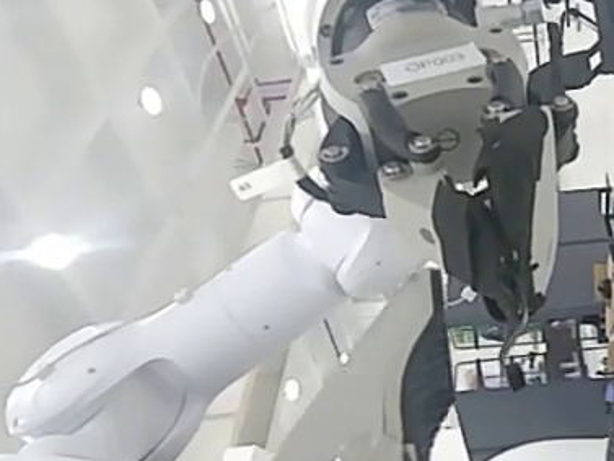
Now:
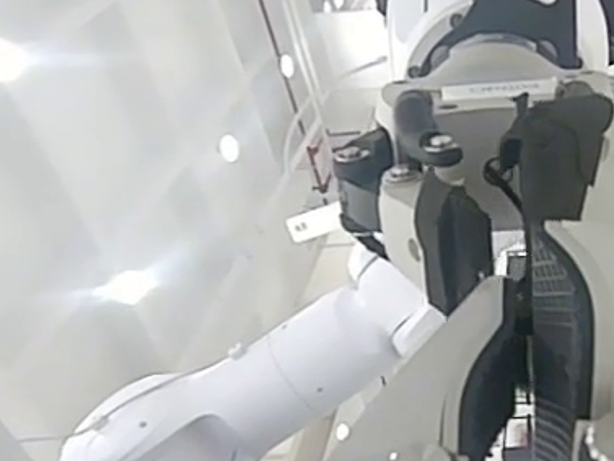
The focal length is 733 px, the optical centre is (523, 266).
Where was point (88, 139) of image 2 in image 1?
out of view
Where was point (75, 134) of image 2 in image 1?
out of view
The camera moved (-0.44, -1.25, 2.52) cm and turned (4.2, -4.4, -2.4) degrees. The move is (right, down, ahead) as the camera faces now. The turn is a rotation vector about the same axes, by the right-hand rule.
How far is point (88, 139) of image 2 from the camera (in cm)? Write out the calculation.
Same point in image 1: out of view, so can't triangulate
Depth ≈ 508.5 cm
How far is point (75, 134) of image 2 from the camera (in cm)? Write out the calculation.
Same point in image 1: out of view, so can't triangulate
Depth ≈ 499.6 cm
